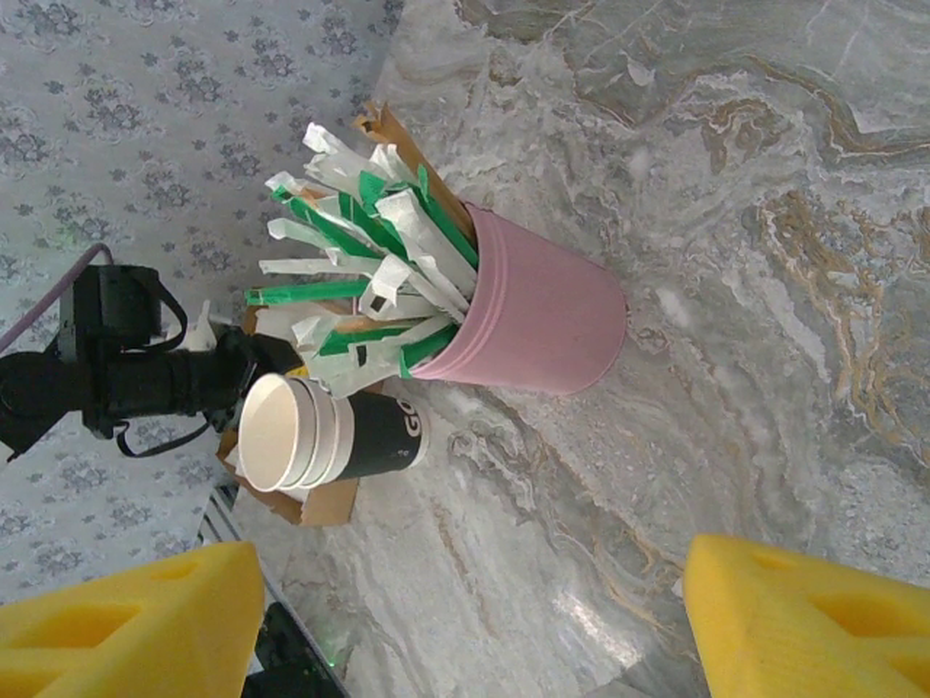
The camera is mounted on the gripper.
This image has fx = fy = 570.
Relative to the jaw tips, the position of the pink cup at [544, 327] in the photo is higher.
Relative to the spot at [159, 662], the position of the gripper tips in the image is higher.
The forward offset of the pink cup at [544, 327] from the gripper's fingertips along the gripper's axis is 234 millimeters.
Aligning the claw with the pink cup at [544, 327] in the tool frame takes 45 millimeters right and 57 millimeters down.
